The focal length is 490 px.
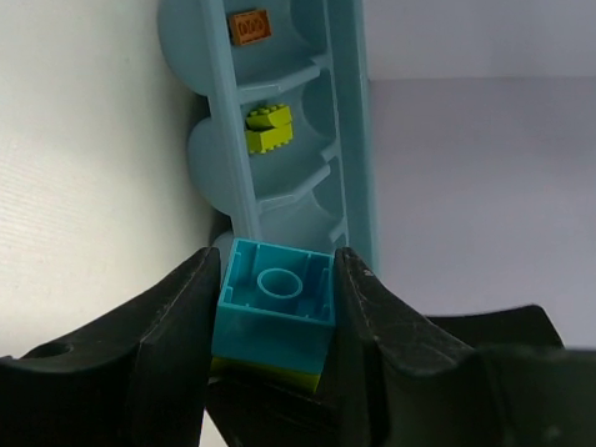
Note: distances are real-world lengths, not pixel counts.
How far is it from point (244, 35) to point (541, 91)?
20.04 inches

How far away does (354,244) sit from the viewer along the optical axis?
73.5cm

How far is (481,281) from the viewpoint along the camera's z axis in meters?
0.752

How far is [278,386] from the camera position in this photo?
136 millimetres

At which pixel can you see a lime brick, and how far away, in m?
[269, 139], 0.549 m

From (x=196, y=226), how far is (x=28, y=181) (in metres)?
0.194

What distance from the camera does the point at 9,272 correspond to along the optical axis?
34.1 cm

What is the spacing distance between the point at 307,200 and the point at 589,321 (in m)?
0.424

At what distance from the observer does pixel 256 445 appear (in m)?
0.139

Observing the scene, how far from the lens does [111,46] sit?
0.392 meters

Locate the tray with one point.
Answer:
(354, 83)

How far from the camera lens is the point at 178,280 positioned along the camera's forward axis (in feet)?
0.370

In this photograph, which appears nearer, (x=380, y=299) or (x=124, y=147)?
(x=380, y=299)

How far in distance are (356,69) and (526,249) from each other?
0.375 metres

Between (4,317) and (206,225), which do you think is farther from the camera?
(206,225)

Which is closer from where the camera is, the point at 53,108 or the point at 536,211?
the point at 53,108

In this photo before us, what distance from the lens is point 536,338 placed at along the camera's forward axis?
0.181 m

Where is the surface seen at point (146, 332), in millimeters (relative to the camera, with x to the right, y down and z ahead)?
(-26, 18, 83)

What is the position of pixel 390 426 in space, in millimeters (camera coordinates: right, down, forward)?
(12, 26, 63)

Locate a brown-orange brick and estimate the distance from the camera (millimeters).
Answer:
[250,25], 528 millimeters
